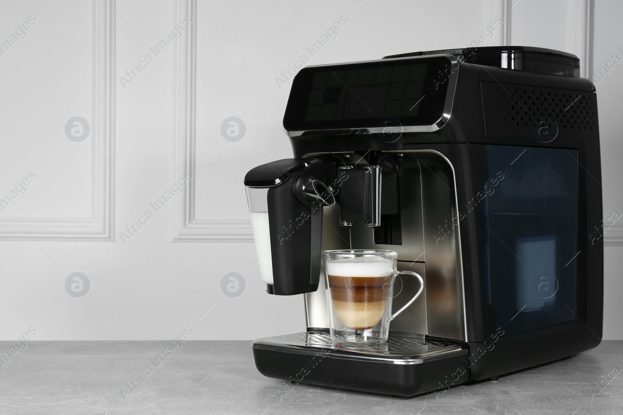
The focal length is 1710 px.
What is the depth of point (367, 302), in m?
1.825
